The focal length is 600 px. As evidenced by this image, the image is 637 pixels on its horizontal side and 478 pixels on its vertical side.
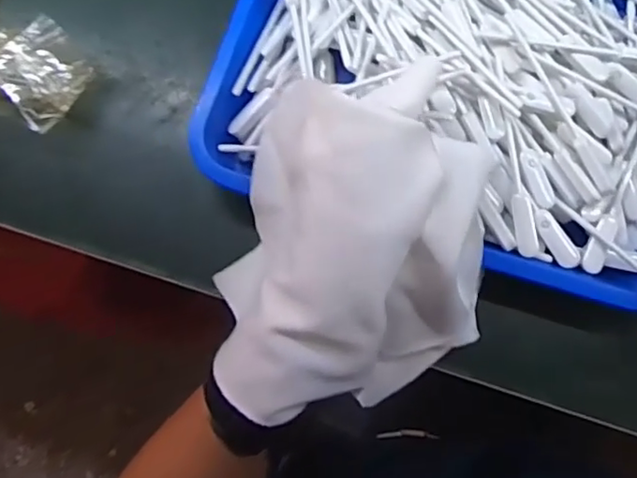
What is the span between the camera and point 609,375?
17.12 inches

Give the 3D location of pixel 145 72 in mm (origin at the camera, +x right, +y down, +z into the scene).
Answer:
(-136, -134, 491)

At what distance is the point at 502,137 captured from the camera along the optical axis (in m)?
0.414

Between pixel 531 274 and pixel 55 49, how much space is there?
1.286 feet

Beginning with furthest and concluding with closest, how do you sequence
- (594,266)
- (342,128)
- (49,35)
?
(49,35) → (594,266) → (342,128)

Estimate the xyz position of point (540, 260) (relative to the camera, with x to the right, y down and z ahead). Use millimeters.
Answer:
(155, 14, 405)

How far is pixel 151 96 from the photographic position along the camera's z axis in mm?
487

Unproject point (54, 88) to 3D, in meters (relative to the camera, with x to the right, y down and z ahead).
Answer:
(-0.193, -0.113, 0.463)

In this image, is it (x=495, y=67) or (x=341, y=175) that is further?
(x=495, y=67)

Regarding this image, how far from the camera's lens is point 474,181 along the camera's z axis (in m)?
0.366

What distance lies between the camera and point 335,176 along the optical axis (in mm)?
320

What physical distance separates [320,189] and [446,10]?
0.644ft

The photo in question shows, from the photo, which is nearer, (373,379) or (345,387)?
(345,387)

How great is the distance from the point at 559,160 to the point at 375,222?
173 mm

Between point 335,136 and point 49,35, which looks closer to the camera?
point 335,136

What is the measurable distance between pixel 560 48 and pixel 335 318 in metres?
0.260

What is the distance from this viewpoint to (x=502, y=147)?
0.414m

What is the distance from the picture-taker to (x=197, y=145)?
1.419ft

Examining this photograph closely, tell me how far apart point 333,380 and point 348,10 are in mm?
265

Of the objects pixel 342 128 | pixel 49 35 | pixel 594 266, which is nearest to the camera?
pixel 342 128

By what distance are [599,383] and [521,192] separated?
15.7 cm

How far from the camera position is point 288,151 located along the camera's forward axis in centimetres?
36.5

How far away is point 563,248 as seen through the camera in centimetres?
40.2
